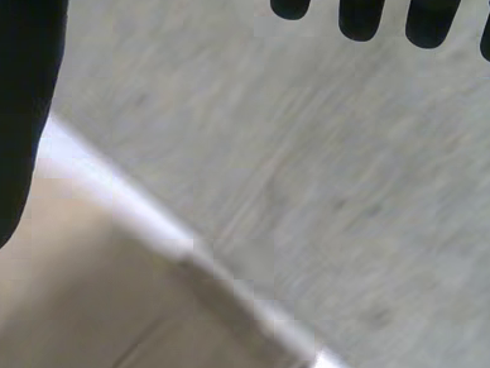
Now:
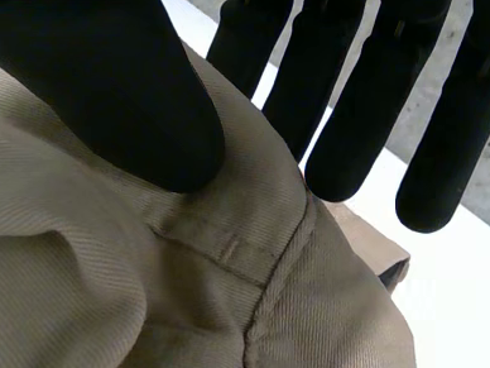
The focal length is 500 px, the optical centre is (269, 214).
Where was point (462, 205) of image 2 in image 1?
out of view
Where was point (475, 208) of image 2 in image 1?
out of view
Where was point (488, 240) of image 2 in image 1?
out of view
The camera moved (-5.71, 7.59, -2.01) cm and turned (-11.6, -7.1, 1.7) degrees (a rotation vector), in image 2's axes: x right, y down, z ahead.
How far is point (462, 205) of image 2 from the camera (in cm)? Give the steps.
Match in image 1: out of view, so can't triangulate
Depth by eye ≈ 61.1 cm
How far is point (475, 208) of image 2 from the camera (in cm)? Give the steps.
Match in image 1: out of view, so can't triangulate
Depth by eye ≈ 60.5 cm
